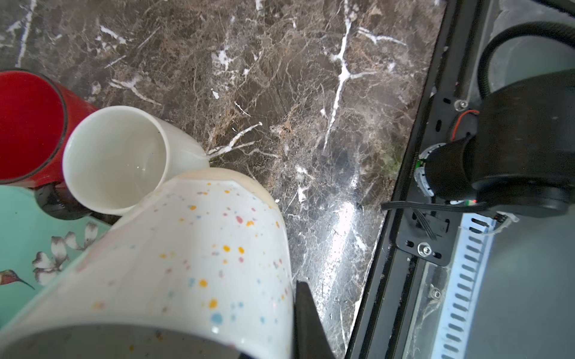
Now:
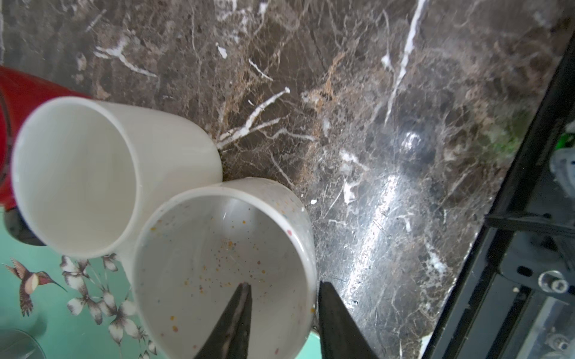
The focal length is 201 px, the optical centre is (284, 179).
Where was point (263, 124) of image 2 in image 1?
[242, 144]
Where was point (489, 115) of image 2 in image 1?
[382, 148]
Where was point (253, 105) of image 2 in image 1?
[236, 131]
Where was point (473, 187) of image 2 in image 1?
[378, 191]
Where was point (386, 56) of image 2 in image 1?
[323, 109]
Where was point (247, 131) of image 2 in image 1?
[230, 148]
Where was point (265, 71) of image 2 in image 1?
[245, 110]
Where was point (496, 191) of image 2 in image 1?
[391, 194]
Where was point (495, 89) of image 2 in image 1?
[384, 133]
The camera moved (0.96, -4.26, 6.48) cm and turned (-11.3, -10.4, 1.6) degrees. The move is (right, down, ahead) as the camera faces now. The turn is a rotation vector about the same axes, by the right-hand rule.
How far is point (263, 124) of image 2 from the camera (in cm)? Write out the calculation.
In image 1: (242, 144)
Lens distortion: small
Corrected for the turn = (242, 144) rotated by (11.3, 10.4, -1.6) degrees = (276, 103)
Parallax in y = 103 - 124 = -21 px
Pixels from centre = 103 - 179 = -76 px
Depth = (focal length × move down - pixels from centre × move ahead) / parallax = (201 × (-4.26) - (-76) × 6.48) / (-21) = (-856.26 - (-492.48)) / (-21) = -363.78 / (-21) = 17.3 cm
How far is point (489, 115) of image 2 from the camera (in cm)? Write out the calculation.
In image 1: (382, 148)
Lens distortion: small
Corrected for the turn = (382, 148) rotated by (11.3, 10.4, -1.6) degrees = (438, 95)
Parallax in x = 438 - 489 = -51 px
Pixels from centre = 438 - 284 = 154 px
Depth = (focal length × move right - pixels from centre × move ahead) / parallax = (201 × 0.96 - 154 × 6.48) / (-51) = (192.96 - 997.92) / (-51) = -804.96 / (-51) = 15.8 cm
